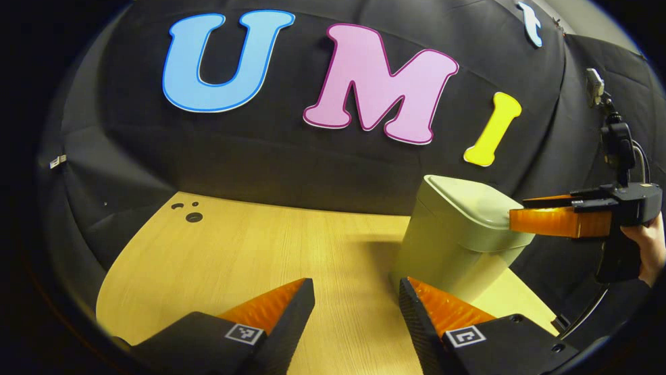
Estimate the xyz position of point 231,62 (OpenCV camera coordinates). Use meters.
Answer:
(-0.247, -0.325, 0.384)

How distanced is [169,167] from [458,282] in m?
0.815

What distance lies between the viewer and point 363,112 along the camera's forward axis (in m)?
0.501

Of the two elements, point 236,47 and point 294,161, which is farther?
point 294,161

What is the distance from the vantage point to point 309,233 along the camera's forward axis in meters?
0.575

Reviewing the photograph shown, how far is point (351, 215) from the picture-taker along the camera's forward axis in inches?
27.26

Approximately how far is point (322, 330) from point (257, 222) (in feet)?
1.235

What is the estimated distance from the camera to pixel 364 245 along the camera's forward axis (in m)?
0.558

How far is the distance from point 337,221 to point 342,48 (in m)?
0.543

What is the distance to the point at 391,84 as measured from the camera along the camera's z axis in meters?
0.461

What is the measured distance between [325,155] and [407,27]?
0.450 metres

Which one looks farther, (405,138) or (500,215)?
(405,138)

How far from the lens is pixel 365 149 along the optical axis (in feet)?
1.846

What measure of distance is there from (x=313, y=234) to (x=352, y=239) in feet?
0.362

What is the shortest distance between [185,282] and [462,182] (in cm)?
61.9

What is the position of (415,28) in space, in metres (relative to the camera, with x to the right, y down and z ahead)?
(0.191, -0.460, 0.373)

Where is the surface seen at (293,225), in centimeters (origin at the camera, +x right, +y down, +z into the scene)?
(-11.3, 12.1, 59.7)

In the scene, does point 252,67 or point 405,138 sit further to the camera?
point 405,138

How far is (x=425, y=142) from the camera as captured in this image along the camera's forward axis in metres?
0.556

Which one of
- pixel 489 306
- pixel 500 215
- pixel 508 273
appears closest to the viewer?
pixel 500 215

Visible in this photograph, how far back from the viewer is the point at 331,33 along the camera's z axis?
14.96 inches

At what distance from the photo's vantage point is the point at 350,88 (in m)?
0.465

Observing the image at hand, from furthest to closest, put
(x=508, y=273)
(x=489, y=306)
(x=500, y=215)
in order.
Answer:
1. (x=508, y=273)
2. (x=489, y=306)
3. (x=500, y=215)
